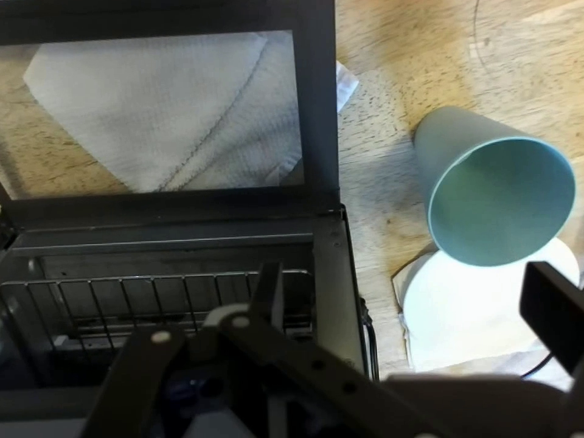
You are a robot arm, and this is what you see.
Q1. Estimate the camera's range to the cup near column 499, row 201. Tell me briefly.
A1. Looks like 30.5 centimetres.

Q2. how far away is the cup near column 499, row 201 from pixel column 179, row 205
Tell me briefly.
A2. approx 25.6 centimetres

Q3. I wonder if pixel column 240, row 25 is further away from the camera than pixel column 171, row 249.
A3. No.

